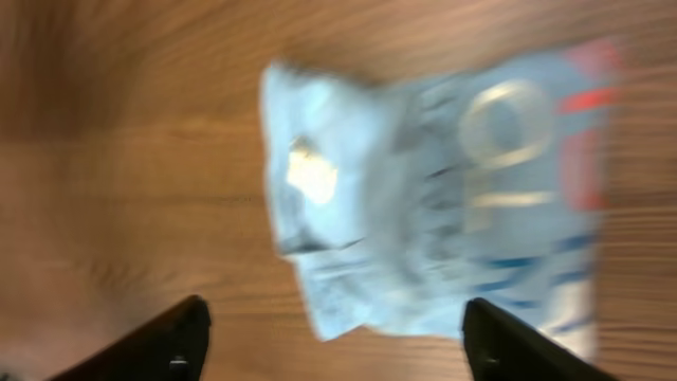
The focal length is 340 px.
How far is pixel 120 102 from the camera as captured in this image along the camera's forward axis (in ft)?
1.105

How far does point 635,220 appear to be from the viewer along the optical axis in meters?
0.203

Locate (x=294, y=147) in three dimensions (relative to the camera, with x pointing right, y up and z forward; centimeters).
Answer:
(-3.0, 3.1, 25.5)

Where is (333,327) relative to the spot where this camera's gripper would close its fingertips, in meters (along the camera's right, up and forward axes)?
(-0.001, -0.091, 0.218)

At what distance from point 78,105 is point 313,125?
0.939 feet

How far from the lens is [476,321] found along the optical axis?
8.8cm

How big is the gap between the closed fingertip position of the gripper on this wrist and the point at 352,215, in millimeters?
165

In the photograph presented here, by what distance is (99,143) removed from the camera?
36.7 centimetres

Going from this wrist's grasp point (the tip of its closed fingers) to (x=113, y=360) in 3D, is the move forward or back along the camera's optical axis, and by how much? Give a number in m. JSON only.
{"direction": "back", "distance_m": 0.036}

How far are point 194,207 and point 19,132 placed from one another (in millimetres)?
272

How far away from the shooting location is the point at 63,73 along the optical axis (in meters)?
0.355

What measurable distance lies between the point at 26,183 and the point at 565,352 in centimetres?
58.9

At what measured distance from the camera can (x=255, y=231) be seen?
12.59 inches

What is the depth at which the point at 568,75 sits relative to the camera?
195mm

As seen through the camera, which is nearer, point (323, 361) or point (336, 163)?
point (336, 163)

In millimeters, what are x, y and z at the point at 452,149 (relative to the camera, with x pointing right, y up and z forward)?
(79, 27, 231)

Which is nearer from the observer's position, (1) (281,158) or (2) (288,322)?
(1) (281,158)

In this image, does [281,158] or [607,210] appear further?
[281,158]

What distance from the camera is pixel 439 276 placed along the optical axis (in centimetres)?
25.4

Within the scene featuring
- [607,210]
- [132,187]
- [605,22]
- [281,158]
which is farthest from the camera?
[132,187]

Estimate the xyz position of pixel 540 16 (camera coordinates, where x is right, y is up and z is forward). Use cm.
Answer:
(11.6, 9.8, 19.2)

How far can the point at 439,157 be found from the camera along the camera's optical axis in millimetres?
234

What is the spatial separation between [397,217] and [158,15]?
0.858 ft

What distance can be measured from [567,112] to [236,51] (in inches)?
9.28

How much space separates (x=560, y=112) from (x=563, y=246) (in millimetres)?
87

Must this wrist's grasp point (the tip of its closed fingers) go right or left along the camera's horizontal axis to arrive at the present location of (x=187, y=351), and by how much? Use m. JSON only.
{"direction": "left", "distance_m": 0.035}

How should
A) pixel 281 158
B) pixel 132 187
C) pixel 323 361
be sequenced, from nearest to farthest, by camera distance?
pixel 281 158 < pixel 323 361 < pixel 132 187
